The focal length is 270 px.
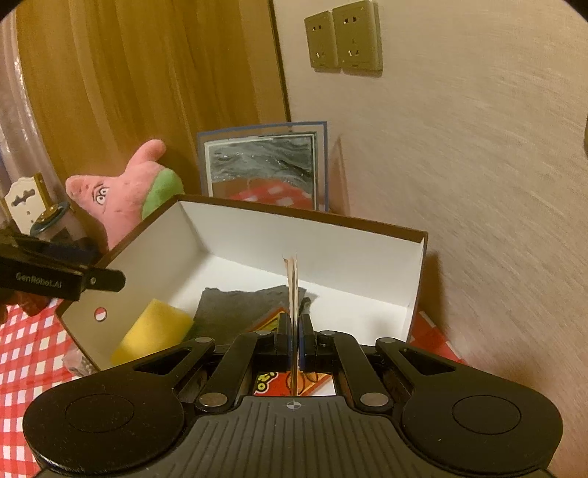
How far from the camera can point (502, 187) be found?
0.156 meters

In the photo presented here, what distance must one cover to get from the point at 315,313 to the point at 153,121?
439 mm

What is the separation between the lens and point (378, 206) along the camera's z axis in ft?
1.149

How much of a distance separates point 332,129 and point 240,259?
242 millimetres

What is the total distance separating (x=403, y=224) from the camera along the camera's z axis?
30.9 cm

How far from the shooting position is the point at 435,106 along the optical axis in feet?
0.617

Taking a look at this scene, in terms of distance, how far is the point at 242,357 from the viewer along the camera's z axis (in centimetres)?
7.6

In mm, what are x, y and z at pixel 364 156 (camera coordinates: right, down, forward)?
(93, -129, 336)

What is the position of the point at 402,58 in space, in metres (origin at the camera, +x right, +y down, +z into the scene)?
(0.102, -0.184, 0.193)

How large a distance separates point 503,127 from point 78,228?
60.5 centimetres

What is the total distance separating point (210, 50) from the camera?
0.379 m

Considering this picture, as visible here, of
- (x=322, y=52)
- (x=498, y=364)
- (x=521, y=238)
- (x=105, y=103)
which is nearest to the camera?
(x=521, y=238)

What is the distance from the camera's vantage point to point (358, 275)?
1.003ft

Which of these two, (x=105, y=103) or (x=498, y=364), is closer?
(x=498, y=364)

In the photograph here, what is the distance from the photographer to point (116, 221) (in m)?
0.385

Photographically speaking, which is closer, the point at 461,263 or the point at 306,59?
the point at 461,263

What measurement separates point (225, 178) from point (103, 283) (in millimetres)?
284

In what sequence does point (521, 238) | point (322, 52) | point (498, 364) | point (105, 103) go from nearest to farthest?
point (521, 238), point (498, 364), point (322, 52), point (105, 103)

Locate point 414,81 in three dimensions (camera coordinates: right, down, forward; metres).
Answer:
(0.110, -0.158, 0.196)

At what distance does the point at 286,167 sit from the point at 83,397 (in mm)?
379

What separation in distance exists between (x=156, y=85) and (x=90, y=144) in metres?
0.168

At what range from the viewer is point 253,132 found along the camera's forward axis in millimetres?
380

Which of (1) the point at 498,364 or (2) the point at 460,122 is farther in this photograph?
(1) the point at 498,364
